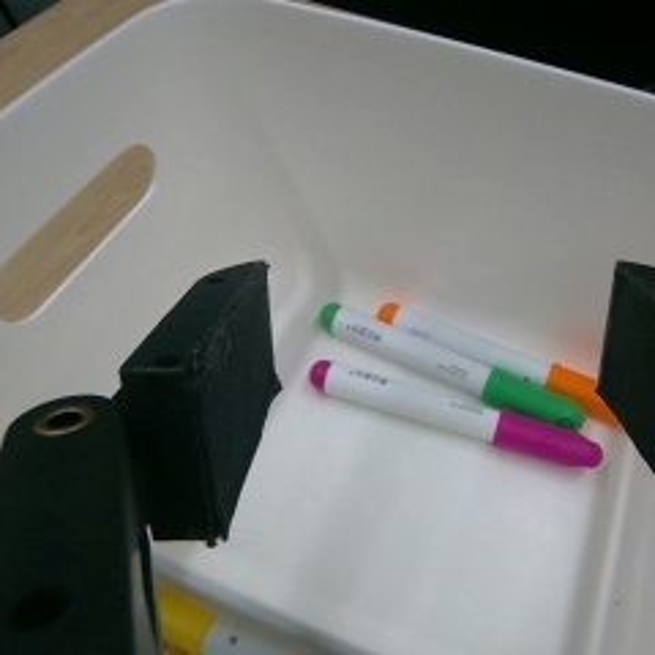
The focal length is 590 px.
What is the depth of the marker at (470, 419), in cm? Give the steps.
Real size ≈ 13.6 cm
Edges: (312, 374), (601, 457)
Size in the image = √((601 − 312)² + (457 − 374)²) = 301 px
Distance = focal length × real size / size in the image = 590 × 13.6 / 301 = 26.7 cm
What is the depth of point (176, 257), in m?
0.255
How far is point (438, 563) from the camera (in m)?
0.245
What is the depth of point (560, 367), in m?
0.275
